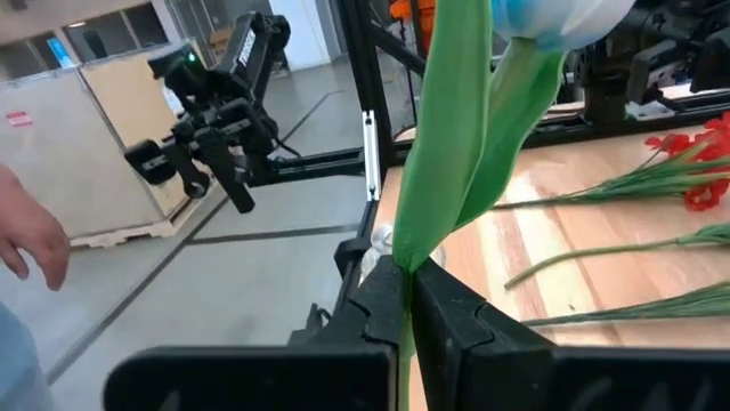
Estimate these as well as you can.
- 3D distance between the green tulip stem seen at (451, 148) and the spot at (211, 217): 2753 mm
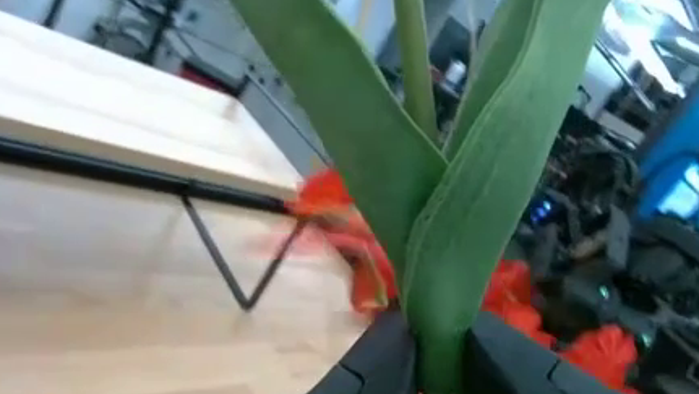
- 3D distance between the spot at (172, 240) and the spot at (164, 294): 98 mm
